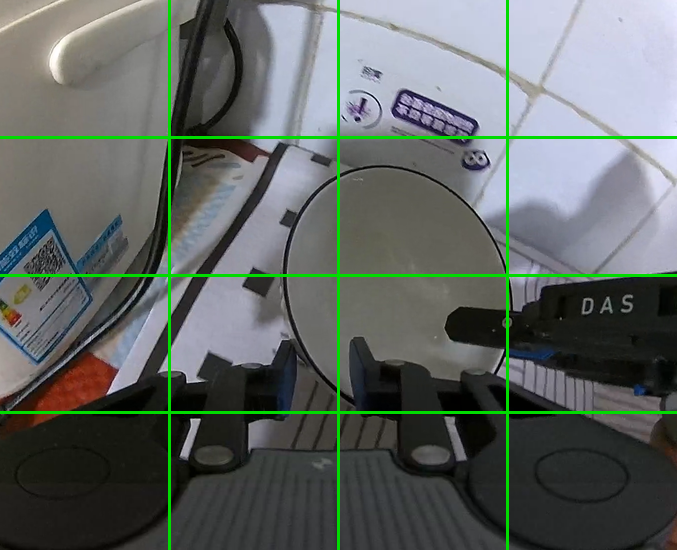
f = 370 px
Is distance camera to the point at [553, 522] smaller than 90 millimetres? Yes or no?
yes
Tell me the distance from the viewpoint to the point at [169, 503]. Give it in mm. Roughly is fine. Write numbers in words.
forty-seven millimetres
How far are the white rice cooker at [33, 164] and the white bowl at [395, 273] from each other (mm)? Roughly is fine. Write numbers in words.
one hundred fifty-seven millimetres
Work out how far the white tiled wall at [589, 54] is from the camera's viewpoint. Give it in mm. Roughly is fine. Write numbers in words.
one hundred sixty-three millimetres
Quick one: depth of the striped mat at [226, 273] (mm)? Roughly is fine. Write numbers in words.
two hundred seven millimetres
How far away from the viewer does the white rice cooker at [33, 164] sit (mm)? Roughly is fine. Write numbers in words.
eighty-five millimetres
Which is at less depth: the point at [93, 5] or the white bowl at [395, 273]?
the point at [93, 5]
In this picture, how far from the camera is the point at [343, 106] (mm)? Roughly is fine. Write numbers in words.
two hundred forty-nine millimetres
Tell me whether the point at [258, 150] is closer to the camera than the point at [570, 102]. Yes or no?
no
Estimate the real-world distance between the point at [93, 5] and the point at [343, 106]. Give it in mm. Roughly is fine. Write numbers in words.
one hundred ninety-six millimetres
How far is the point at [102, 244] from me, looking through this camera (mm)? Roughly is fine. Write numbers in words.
one hundred forty-three millimetres
